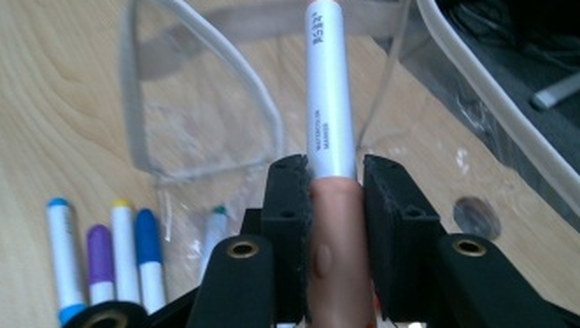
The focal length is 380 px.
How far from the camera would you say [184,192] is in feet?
1.093

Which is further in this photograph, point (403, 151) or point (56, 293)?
point (403, 151)

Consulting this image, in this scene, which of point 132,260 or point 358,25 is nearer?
point 358,25

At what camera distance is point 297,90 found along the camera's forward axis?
42.1 cm

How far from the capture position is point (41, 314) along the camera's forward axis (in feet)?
0.876

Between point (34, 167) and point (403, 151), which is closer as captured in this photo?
point (34, 167)

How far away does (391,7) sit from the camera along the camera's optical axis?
0.803 ft

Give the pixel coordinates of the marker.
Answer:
(330, 81)

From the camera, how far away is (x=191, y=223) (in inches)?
12.56

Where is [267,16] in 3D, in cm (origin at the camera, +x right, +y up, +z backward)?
(-1.5, 9.7, -25.0)

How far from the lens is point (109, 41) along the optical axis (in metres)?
0.420

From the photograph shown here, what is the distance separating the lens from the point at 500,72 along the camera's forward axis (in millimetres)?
1553

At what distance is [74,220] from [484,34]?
1855mm

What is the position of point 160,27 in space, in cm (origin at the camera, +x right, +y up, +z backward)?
(-6.3, 6.7, -18.8)

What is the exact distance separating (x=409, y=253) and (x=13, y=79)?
0.430m

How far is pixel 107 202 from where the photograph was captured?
31.9cm

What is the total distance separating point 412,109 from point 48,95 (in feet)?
1.240

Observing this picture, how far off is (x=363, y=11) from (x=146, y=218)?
0.724ft
